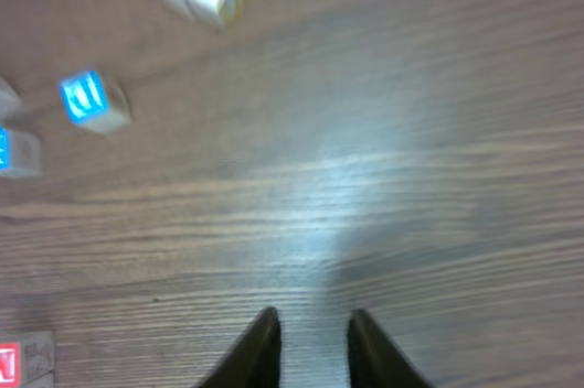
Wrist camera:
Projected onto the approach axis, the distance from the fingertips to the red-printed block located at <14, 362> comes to 10.4 centimetres.
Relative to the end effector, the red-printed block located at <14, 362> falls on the left.
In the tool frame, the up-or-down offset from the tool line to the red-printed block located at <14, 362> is 13.6 centimetres down.
